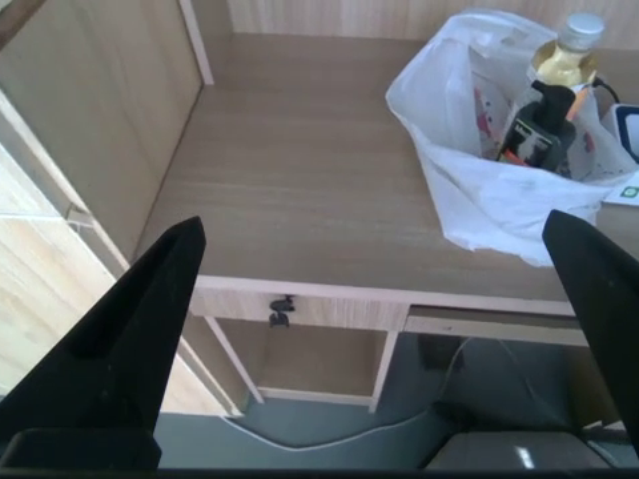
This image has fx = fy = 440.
Of the point at x=438, y=382 and the point at x=463, y=88, the one farther from the camera is the point at x=438, y=382.
The estimated depth of the point at x=429, y=249 from the camera is 49.0cm.
The point at x=117, y=121 sits 44.2cm from the camera.
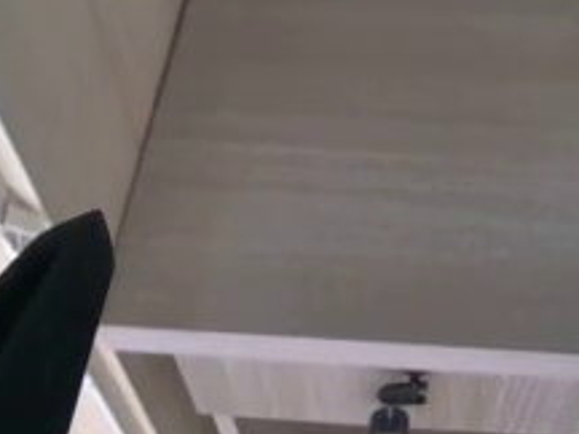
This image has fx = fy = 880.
Of the point at x=454, y=76 and the point at x=564, y=360, the one farther from the camera is the point at x=454, y=76.
The estimated depth of the point at x=132, y=360 from the camera is 53.1cm.
The point at x=164, y=363 sits 59.1cm from the camera.
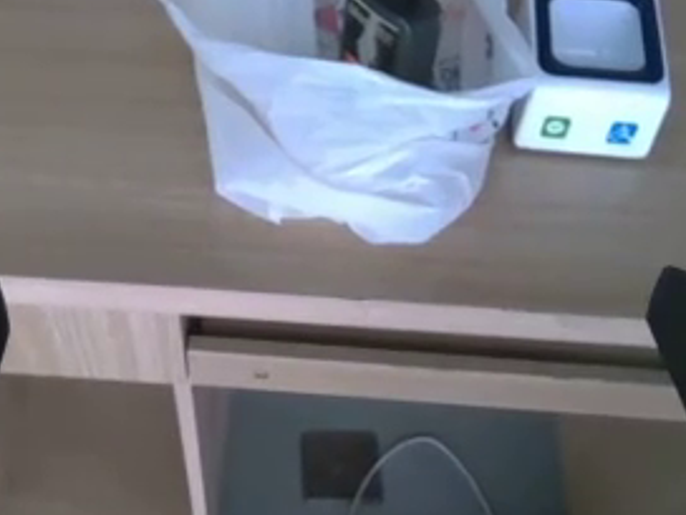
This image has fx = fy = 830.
Of the point at x=114, y=301 and the point at x=528, y=493, the one farther from the camera is the point at x=528, y=493.
The estimated depth of the point at x=215, y=261 from the camera is 51.7cm.
The point at x=268, y=281 sits 51.1cm from the camera.
